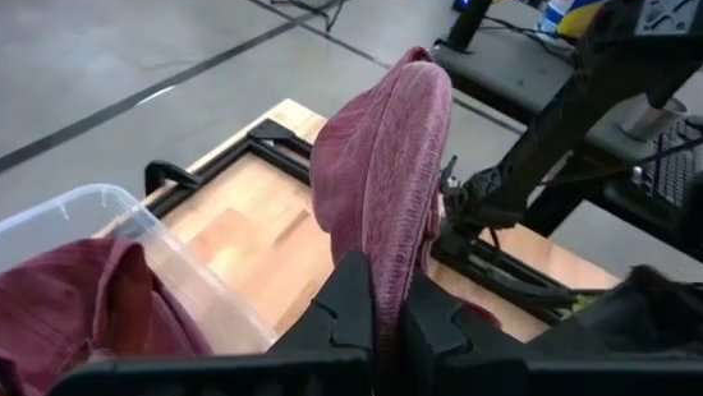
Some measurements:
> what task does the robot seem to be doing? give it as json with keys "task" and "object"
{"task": "moving a fabric item near a clear bin", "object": "maroon cap-like item"}
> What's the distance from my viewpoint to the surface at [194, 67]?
In this image, the depth of the surface at [194, 67] is roughly 7.4 feet.
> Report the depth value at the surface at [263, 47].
Measured from the camera, the surface at [263, 47] is 8.5 feet away.
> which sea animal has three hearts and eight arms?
an octopus
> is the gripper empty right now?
no, it's pinching a piece of maroon fabric that looks like a cap.
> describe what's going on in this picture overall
a black gripper holds up a maroon fabric item, probably a cap, over a light wooden tabletop with a black frame on it. a clear plastic bin with more maroon fabric sits to the left, and a black robot arm is on the right. behind it all there's a grey floor and a dark desk with a keyboard.
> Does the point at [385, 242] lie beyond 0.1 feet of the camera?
Yes.
